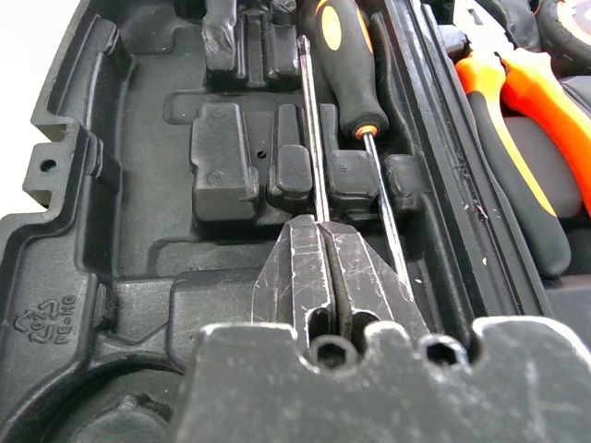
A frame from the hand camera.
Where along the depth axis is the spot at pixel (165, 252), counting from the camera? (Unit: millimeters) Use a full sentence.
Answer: Looking through the camera, the spot at pixel (165, 252) is about 132 millimeters away.
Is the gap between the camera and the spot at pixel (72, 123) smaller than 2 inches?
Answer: no
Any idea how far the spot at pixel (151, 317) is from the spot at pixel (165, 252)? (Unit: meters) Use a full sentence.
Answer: The vector from the spot at pixel (151, 317) to the spot at pixel (165, 252) has a length of 0.027 meters.
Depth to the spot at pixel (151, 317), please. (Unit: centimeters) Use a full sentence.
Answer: The z-distance from the camera to the spot at pixel (151, 317) is 11.3 centimeters.
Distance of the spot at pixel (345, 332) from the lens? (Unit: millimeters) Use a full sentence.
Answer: The camera is separated from the spot at pixel (345, 332) by 66 millimeters.
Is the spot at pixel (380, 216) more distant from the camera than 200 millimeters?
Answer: no
